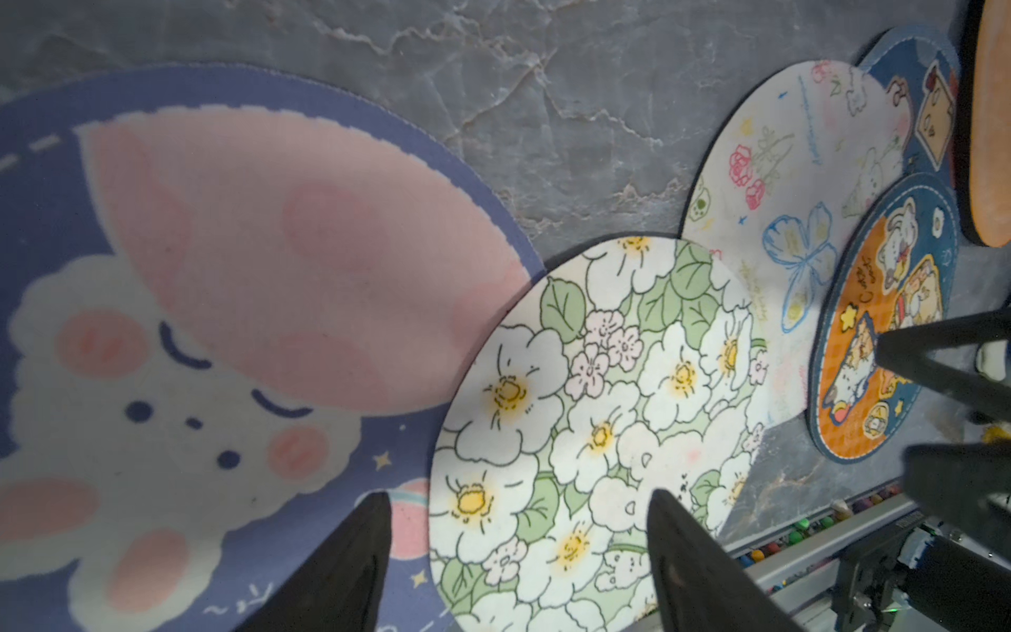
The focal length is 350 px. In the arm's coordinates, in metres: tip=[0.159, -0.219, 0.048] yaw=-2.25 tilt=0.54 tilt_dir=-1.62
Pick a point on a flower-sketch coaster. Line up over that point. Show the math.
Flower-sketch coaster: at (608, 402)
Where the gripper would land: (465, 446)
Gap right in the picture: about 0.064 m
Gap up in the picture: about 0.004 m
Picture right, in the arm's axes = (cos(yaw), sin(yaw)) = (cos(-2.25), sin(-2.25)) = (-0.628, -0.778)
Picture up, in the arm's axes = (-sin(yaw), cos(yaw)) = (0.778, -0.628)
Move = gap right * picture right + gap up * picture up = 0.064 * (-0.628, -0.778) + 0.004 * (0.778, -0.628) = (-0.037, -0.052) m
New position = tip + move = (0.159, -0.219) + (-0.037, -0.052) = (0.122, -0.271) m
Length of the move = sqrt((-0.037)^2 + (-0.052)^2) = 0.064 m
Lined up already (within 0.02 m)? 0.064 >= 0.02, so no
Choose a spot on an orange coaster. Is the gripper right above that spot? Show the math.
Orange coaster: at (896, 270)
Where the gripper would land: (465, 446)
Gap right in the picture: about 0.273 m
Gap up in the picture: about 0.052 m
Picture right, in the arm's axes = (cos(yaw), sin(yaw)) = (cos(-2.25), sin(-2.25)) = (-0.628, -0.778)
Picture up, in the arm's axes = (-sin(yaw), cos(yaw)) = (0.778, -0.628)
Move = gap right * picture right + gap up * picture up = 0.273 * (-0.628, -0.778) + 0.052 * (0.778, -0.628) = (-0.131, -0.245) m
New position = tip + move = (0.159, -0.219) + (-0.131, -0.245) = (0.028, -0.464) m
Length of the move = sqrt((-0.131)^2 + (-0.245)^2) = 0.278 m
Lined up (within 0.02 m)? 0.278 >= 0.02, so no
